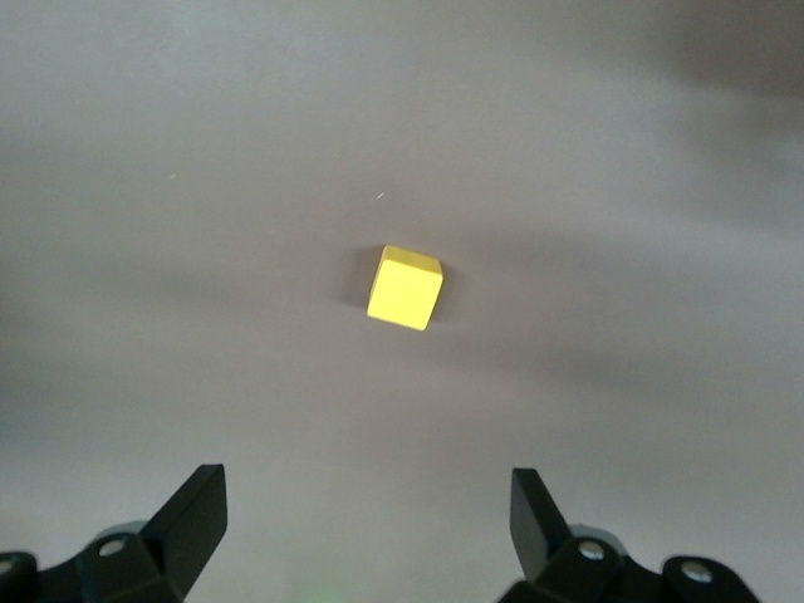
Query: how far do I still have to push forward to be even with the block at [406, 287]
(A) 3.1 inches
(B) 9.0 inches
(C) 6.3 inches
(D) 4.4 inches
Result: B
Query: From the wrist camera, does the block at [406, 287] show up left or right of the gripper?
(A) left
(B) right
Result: B
